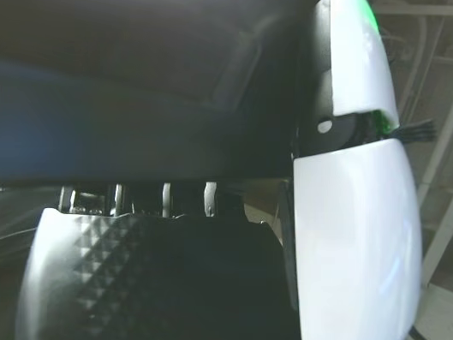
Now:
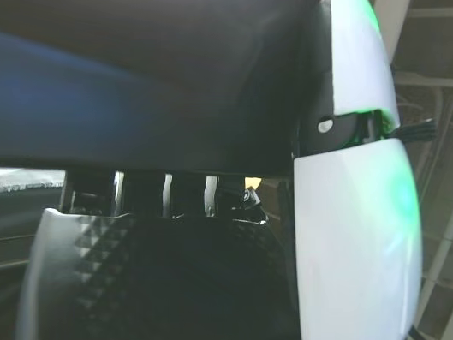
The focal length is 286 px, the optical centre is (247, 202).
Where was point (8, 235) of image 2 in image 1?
out of view
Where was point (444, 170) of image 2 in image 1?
[426, 109]
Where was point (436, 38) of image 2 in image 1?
out of view
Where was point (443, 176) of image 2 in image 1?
[424, 116]
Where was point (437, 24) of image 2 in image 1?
out of view
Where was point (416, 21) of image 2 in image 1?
out of view
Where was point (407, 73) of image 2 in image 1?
out of view
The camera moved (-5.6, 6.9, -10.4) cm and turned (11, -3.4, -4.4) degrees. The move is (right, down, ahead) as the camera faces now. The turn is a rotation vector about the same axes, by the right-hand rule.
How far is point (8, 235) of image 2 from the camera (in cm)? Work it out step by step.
Same point in image 1: out of view, so can't triangulate
Estimated depth ≈ 57.4 cm
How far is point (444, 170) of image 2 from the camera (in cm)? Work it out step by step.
Same point in image 1: (426, 109)
Lens distortion: small
Corrected for the turn = (426, 109) rotated by (-11, 3.4, 4.4) degrees = (448, 179)
Disparity in y = 179 - 170 = 9 px, too small to triangulate
Estimated depth ≈ 203.9 cm
